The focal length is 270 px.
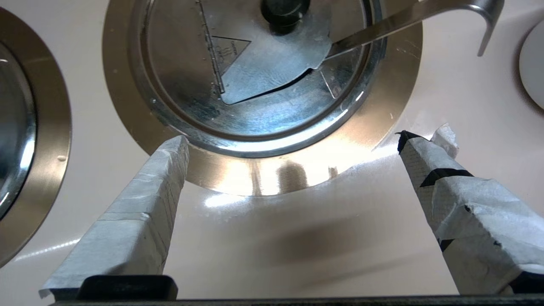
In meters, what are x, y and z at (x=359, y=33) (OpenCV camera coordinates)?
(0.076, -0.107, 0.241)

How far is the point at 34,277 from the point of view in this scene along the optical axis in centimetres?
24.0

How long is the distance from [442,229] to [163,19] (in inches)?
11.34

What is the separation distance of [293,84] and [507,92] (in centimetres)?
18.6

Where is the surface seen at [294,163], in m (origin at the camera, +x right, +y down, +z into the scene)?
(0.019, 0.009, 0.243)

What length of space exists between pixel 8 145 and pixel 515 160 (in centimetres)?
44.6

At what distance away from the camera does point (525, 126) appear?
0.763 ft

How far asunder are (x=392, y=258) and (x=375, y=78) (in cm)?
15.5

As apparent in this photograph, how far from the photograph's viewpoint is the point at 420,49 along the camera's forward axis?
240mm

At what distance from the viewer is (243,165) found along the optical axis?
24.5cm

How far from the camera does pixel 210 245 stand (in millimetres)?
237

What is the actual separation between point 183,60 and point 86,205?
16.1 centimetres

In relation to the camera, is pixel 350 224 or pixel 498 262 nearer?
pixel 498 262

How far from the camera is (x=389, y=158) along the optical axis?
238 mm

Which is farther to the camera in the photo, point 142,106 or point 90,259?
point 142,106

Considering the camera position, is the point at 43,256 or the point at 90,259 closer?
the point at 90,259

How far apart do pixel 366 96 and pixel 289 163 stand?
3.55 inches

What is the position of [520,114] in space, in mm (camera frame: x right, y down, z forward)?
(213, -34, 234)

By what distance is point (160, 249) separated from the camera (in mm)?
82

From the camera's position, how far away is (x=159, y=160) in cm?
10.1

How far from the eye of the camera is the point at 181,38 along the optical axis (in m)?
0.262
